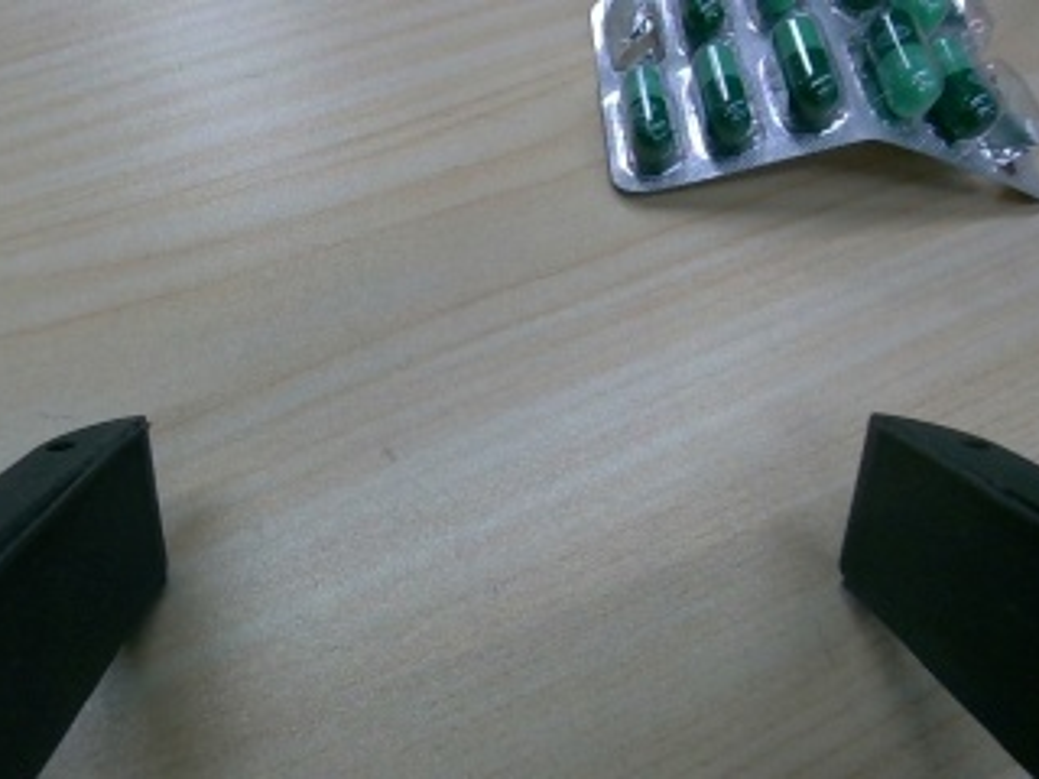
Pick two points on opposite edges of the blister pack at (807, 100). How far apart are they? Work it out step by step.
True size: about 7.8 cm
Opposite edges: (602, 100), (1030, 100)
Size in the image = 1030 - 602 = 428 px
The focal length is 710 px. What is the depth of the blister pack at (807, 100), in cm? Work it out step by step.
Depth = focal length * true size / size in the image = 710 * 7.8 / 428 = 12.9 cm
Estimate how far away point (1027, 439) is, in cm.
10.7
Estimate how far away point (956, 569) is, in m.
0.07
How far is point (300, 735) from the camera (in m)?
0.09
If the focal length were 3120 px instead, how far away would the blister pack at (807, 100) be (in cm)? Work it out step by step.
Depth = focal length * true size / size in the image = 3120 * 7.8 / 428 = 56.9 cm
